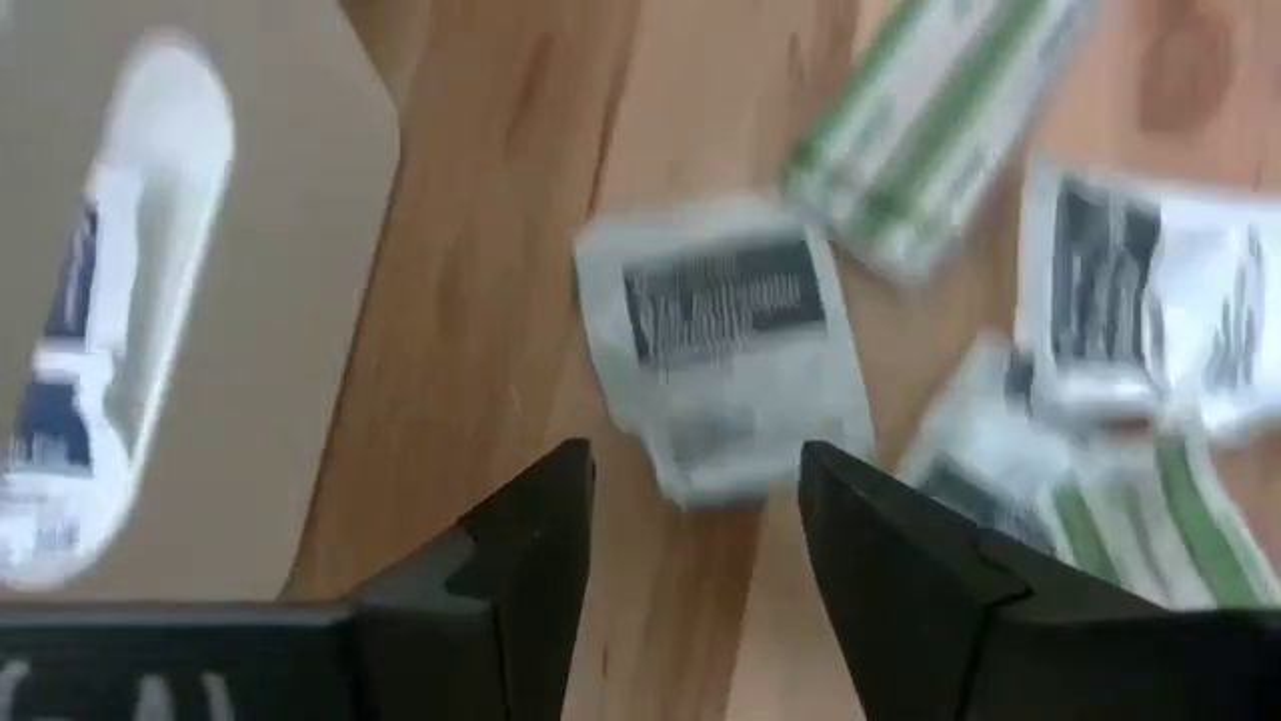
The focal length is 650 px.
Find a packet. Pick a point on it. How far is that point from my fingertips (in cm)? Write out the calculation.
Where the fingertips would meet: pixel (704, 479), depth ≈ 11.0 cm
Packet: pixel (709, 283), depth ≈ 12.6 cm
Forward = object depth − fingertip depth = 12.6 − 11.0 = 1.6 cm
Right of the fingertips ≈ 0.2 cm
Down from the fingertips ≈ -3.5 cm
Straight-line distance = √(forward² + right² + down²) = √(1.6² + 0.2² + (-3.5)²) = 3.9 cm
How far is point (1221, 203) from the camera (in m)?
0.123
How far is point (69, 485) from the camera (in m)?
0.115
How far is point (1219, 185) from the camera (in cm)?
12.5
